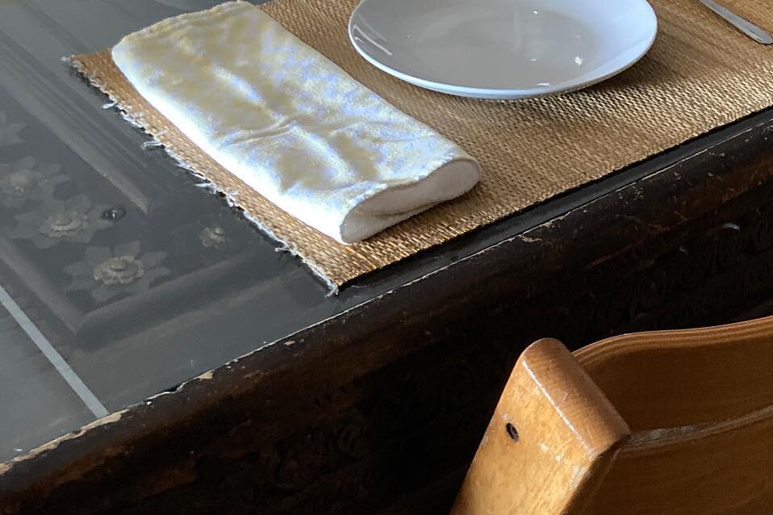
the white napkin at pixel (290, 121) max extent (meters)	0.2
estimated 3D distance, the white napkin at pixel (290, 121) to the white plate at pixel (504, 28) (meters)	0.2
the white napkin at pixel (290, 121) depth estimate (meters)	1.2
